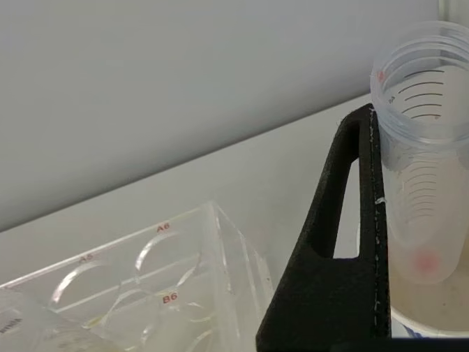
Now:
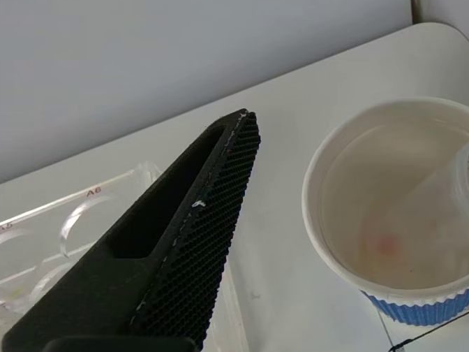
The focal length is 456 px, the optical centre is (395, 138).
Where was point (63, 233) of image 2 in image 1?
[137, 265]
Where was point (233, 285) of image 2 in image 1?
hidden
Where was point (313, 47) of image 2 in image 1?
[354, 89]
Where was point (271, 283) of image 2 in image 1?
hidden
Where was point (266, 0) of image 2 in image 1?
[314, 50]
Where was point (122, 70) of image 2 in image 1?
[186, 115]
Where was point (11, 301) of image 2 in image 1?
[94, 326]
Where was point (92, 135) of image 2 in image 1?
[155, 172]
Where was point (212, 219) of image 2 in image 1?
on the gripper
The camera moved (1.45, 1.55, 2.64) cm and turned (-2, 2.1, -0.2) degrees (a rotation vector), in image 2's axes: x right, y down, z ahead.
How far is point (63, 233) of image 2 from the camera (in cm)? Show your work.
In image 1: (137, 265)
Lens distortion: small
Without the rotation = (137, 265) rotated by (2, -2.1, 0.2) degrees = (117, 250)
Shift in x = 117 − 63 = 54 px
Pixels from centre = 117 − 395 = -278 px
Depth = (focal length × move right − pixels from centre × move ahead) / shift = (456 × 1.45 − (-278) × 2.64) / 54 = (661.2 − (-733.92)) / 54 = 1395.12 / 54 = 25.8 cm
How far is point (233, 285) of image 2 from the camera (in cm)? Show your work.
In image 1: hidden, so can't triangulate
Depth by eye ≈ 23.5 cm
